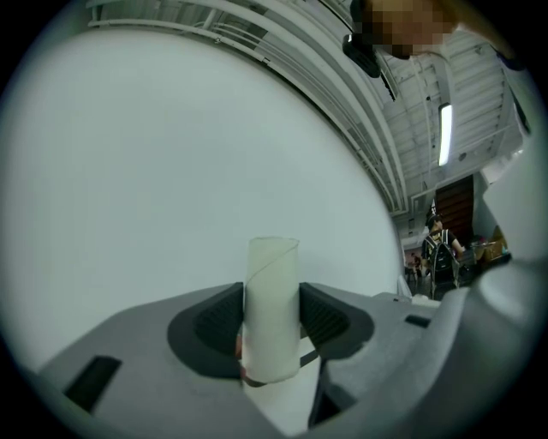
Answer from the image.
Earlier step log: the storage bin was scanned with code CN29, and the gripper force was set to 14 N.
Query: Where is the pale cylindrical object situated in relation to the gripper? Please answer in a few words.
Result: Between the two dark gripper fingers
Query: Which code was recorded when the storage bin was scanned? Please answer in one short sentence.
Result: The storage bin was scanned with code CN29.
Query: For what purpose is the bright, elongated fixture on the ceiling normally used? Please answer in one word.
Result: Lighting
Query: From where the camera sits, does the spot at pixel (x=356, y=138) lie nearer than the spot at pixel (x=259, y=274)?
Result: No
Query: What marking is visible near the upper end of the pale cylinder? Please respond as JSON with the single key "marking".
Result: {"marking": "slanted line"}
